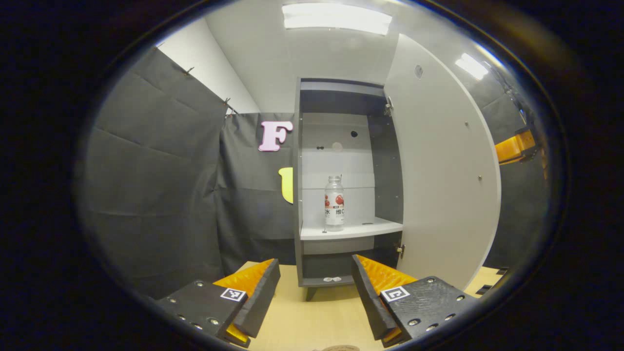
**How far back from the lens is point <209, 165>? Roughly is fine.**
The estimated depth of point <209, 165> from the camera is 1.08 m.

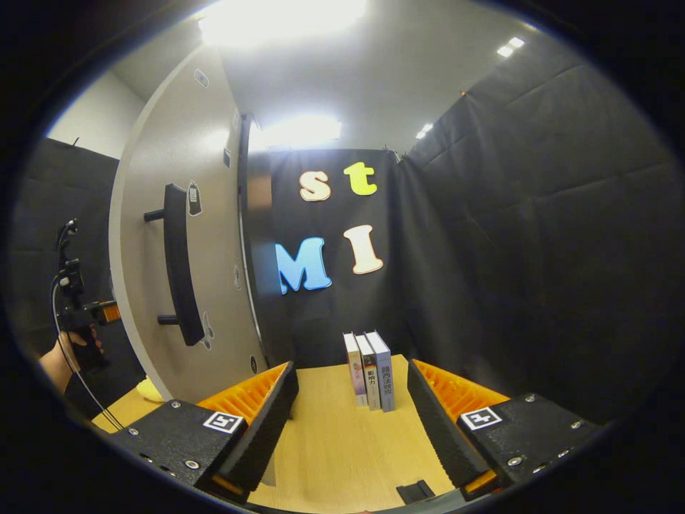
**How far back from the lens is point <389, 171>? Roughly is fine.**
The estimated depth of point <389, 171> from the camera is 1.34 m.

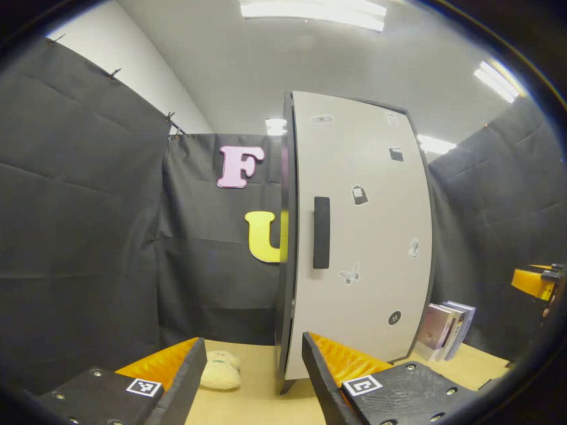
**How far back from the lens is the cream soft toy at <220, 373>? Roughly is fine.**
The estimated depth of the cream soft toy at <220, 373> from the camera is 0.44 m.

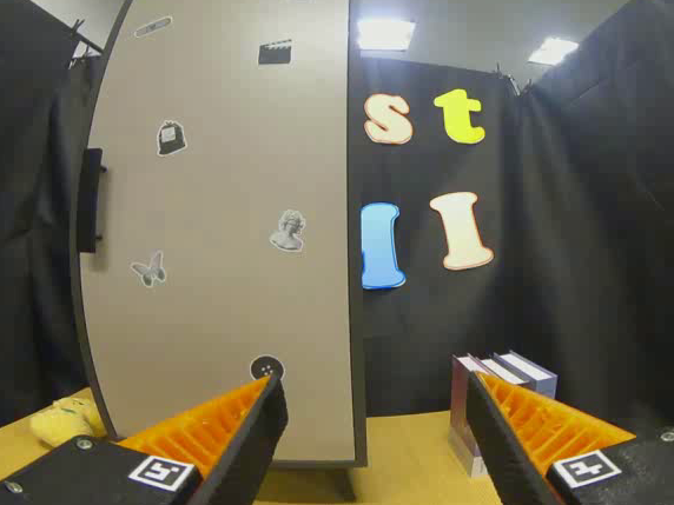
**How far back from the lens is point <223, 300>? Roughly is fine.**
The estimated depth of point <223, 300> from the camera is 0.44 m.

